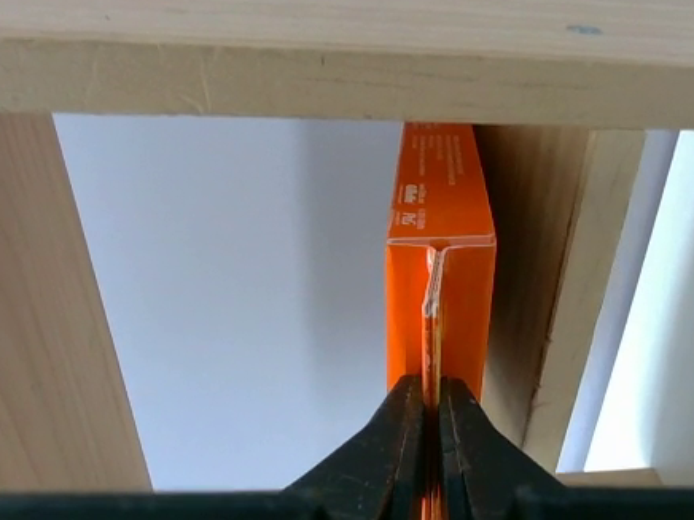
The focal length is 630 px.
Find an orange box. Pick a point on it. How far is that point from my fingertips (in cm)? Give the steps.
Where the fingertips would meet: pixel (422, 383), depth: about 14.9 cm
Orange box: pixel (440, 199), depth: about 15.5 cm
Forward = object depth - fingertip depth = 15.5 - 14.9 = 0.6 cm
Right of the fingertips: about 0.4 cm
Down from the fingertips: about -4.5 cm
Distance = sqrt(forward^2 + right^2 + down^2) = sqrt(0.6^2 + 0.4^2 + (-4.5)^2) = 4.6 cm
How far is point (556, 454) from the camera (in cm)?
20.7
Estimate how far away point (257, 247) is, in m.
0.501
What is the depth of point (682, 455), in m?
0.497
